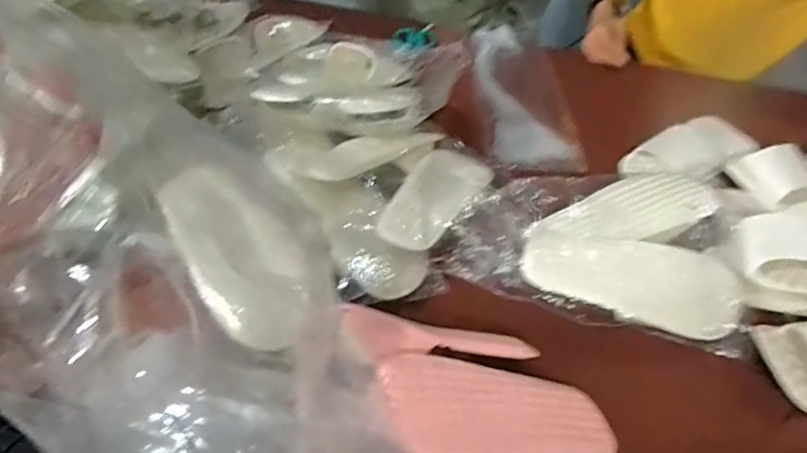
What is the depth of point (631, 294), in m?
0.559
